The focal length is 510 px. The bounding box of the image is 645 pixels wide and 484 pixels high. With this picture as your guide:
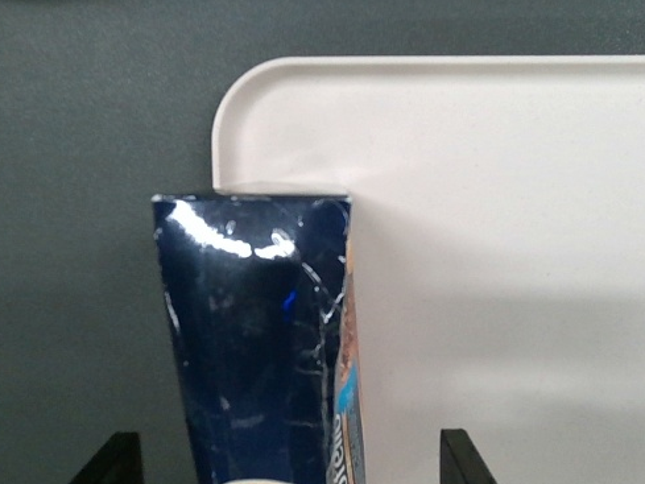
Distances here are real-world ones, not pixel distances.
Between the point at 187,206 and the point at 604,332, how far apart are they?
0.157 m

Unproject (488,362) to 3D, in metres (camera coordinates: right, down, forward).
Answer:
(0.063, 0.045, 0.191)

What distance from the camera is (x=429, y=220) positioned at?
0.612ft

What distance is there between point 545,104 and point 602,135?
0.023m

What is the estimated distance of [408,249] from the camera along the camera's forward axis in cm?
18.8

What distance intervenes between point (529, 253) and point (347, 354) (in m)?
0.085

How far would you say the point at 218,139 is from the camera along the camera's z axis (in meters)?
0.184

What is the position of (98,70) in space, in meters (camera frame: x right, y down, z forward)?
(-0.082, -0.063, 0.191)

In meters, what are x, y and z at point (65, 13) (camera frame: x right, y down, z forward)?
(-0.094, -0.083, 0.190)

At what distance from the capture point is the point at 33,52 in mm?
192

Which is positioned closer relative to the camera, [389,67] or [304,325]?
[304,325]

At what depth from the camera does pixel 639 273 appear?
0.602 feet

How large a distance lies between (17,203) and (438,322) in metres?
0.167

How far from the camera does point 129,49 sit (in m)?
0.190

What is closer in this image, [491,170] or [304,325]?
[304,325]

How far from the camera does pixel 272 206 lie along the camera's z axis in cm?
11.9

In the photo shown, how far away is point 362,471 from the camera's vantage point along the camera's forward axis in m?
0.174

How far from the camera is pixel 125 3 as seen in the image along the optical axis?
0.189 meters

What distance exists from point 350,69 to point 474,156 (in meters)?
0.054

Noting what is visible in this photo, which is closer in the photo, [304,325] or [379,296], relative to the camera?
[304,325]

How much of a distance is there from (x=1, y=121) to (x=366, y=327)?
0.158m
